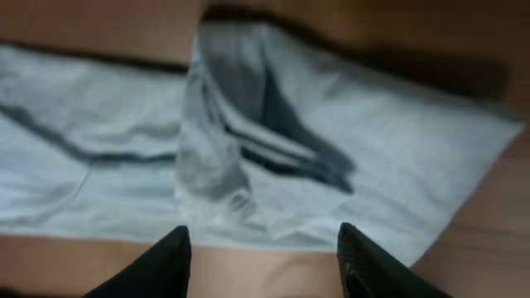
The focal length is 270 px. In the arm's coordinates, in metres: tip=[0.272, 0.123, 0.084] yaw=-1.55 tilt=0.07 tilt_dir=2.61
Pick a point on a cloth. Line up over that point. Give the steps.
Cloth: at (151, 169)
Where the gripper would land: (269, 130)
Gap right in the image: about -0.088 m
Gap up in the image: about -0.033 m
Image right, in the arm's axes = (cos(yaw), sin(yaw)) = (cos(-1.55), sin(-1.55)) = (0.021, -1.000)
Image up, in the arm's axes = (-sin(yaw), cos(yaw)) = (1.000, 0.021)
Move = gap right * image right + gap up * image up = -0.088 * (0.021, -1.000) + (-0.033) * (1.000, 0.021) = (-0.035, 0.087) m
Goal = tip + move = (0.272, 0.123) + (-0.035, 0.087) = (0.237, 0.210) m
Distance to move = sqrt((-0.035)^2 + 0.087^2) = 0.094 m
Lined up before moving (within 0.02 m)? 0.094 >= 0.02, so no
